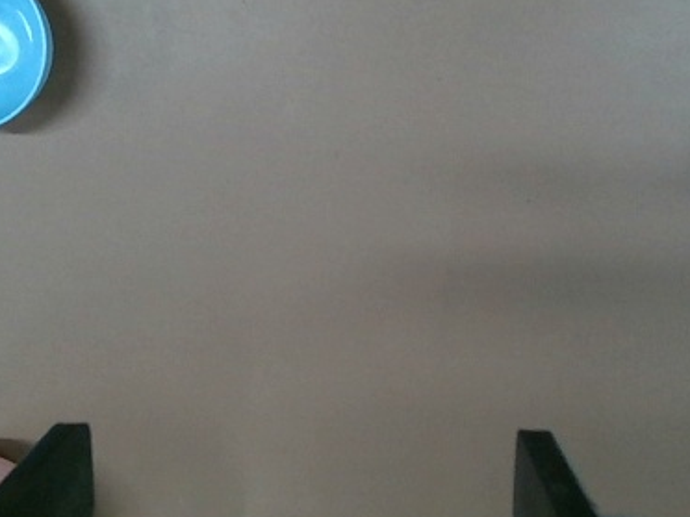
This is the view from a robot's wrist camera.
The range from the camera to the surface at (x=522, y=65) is 583 mm.
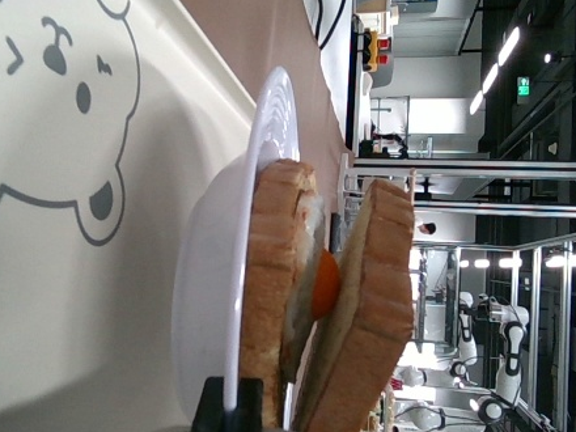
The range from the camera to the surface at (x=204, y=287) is 155 mm.
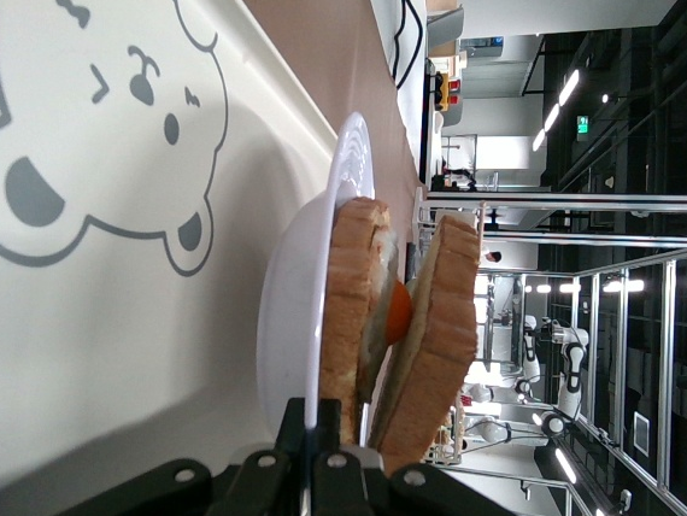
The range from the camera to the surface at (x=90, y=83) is 127 mm.
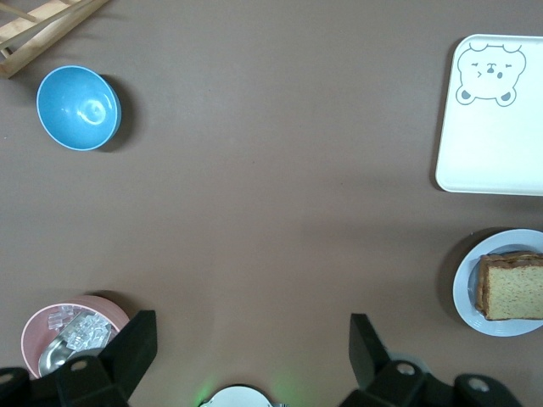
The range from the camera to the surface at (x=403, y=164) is 595 mm.
